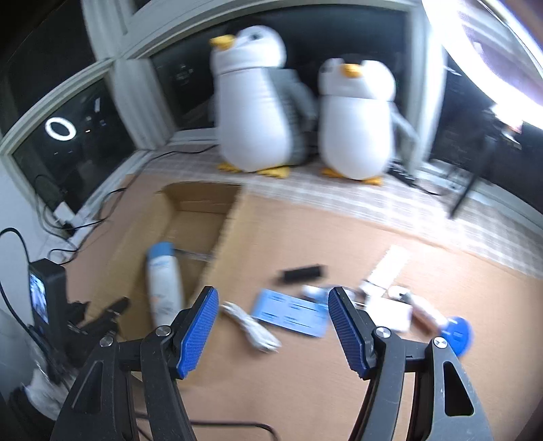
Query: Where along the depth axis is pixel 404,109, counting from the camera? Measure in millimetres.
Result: About 272 millimetres.
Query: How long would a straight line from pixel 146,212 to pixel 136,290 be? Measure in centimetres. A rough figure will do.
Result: Around 12 centimetres.
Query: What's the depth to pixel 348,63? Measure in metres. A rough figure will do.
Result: I'd estimate 0.20 metres.
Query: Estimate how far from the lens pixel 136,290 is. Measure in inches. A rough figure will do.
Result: It's about 11 inches away.
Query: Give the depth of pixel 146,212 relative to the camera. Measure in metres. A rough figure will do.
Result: It's roughly 0.29 metres from the lens.
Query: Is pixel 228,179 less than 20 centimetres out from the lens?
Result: no
